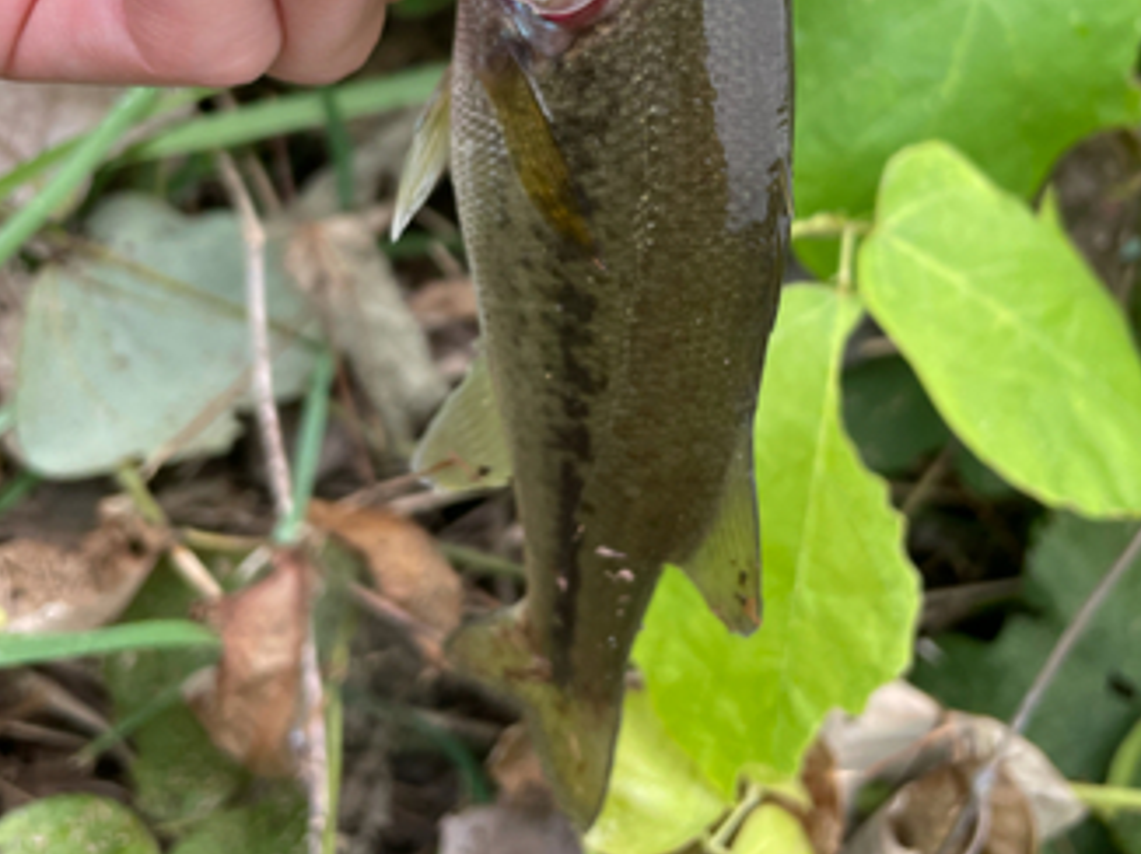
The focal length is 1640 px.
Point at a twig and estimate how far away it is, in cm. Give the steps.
Position in the image: (260, 348)
Opposite edges: (229, 155), (288, 540)
Span in the image = sqrt((288 - 229)^2 + (540 - 155)^2) = 389 px
Actual span: about 7.9 cm
Distance = focal length * actual span / span in the image = 1640 * 7.9 / 389 = 33.3 cm
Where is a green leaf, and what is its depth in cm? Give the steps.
Position in the image: (799, 575)
Opposite edges: (729, 792), (852, 295)
Span in the image = sqrt((852 - 729)^2 + (792 - 295)^2) = 512 px
Actual span: about 8.5 cm
Distance = focal length * actual span / span in the image = 1640 * 8.5 / 512 = 27.2 cm
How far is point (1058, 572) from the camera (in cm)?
35.0
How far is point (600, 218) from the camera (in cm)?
22.2
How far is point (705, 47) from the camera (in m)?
0.217
